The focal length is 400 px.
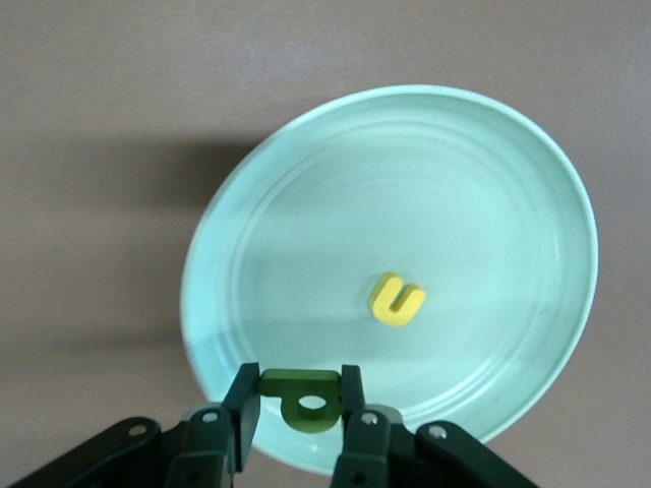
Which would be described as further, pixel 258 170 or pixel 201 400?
pixel 201 400

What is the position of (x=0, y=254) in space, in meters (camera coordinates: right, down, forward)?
(-0.149, 0.004, 0.177)

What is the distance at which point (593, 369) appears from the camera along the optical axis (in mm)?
245

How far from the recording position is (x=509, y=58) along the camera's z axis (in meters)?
0.181

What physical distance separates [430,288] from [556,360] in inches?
3.12

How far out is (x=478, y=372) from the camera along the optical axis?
22.3 centimetres

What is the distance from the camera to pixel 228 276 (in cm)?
18.5

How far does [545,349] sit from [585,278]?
45 millimetres

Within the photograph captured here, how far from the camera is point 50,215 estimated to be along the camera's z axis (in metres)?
0.175

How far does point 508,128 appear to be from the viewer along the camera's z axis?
0.172 m

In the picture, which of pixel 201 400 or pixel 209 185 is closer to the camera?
pixel 209 185

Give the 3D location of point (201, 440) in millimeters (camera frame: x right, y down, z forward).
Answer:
(-34, 53, 107)

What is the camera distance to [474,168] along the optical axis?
0.188 metres

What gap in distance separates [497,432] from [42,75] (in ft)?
0.912

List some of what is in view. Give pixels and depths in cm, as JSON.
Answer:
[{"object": "green plate", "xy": [407, 182], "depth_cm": 18.8}]

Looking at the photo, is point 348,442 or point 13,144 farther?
point 13,144

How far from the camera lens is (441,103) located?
0.539 ft

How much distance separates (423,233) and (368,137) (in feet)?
0.182
